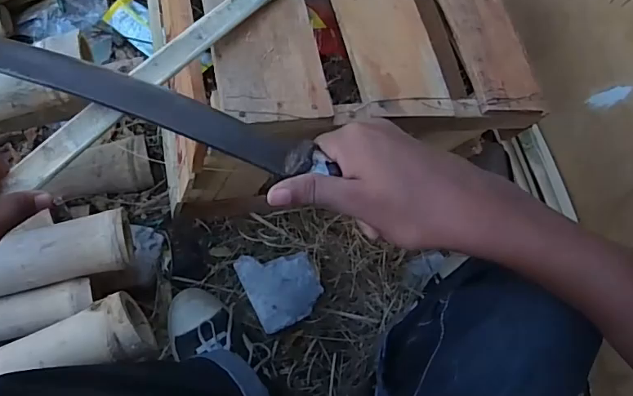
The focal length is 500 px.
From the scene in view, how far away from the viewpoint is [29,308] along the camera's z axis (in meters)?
0.50

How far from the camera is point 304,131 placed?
0.38m

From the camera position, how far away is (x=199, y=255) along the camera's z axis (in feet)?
2.45

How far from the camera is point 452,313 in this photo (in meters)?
0.37

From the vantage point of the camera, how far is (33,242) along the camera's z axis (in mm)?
497

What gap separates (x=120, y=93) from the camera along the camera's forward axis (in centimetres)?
30.1

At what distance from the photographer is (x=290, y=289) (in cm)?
68.7
